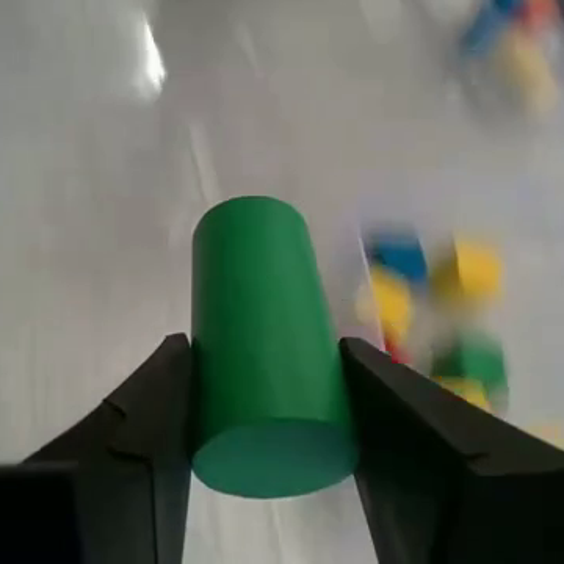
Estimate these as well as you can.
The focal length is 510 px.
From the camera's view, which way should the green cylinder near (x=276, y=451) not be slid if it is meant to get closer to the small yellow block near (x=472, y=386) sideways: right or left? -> left
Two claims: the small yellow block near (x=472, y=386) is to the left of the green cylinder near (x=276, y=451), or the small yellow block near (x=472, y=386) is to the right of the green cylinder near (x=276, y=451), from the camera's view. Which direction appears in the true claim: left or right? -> right
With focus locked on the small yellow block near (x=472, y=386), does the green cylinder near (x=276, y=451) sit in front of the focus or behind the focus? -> in front of the focus
